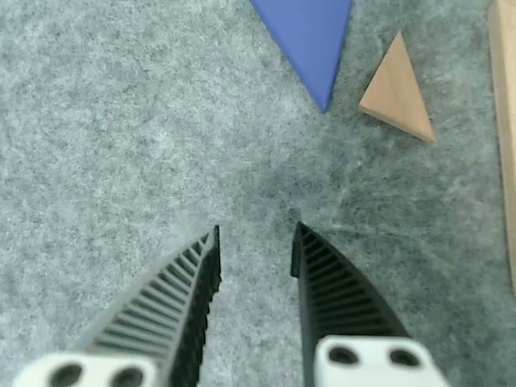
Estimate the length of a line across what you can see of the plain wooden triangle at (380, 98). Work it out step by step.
Actual size ≈ 2.3 cm
Opposite edges: (359, 105), (417, 86)
Size in the image = √((417 − 359)² + (105 − 86)²) = 61 px
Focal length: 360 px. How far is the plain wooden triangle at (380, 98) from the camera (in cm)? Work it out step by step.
Depth = focal length × actual size ÷ size in the image = 360 × 2.3 ÷ 61 = 13.6 cm
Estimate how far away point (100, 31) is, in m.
0.165
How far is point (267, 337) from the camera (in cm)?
15.3
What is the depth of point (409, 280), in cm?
14.8
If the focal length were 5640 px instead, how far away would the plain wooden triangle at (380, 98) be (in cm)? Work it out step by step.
Depth = focal length × actual size ÷ size in the image = 5640 × 2.3 ÷ 61 = 212.7 cm
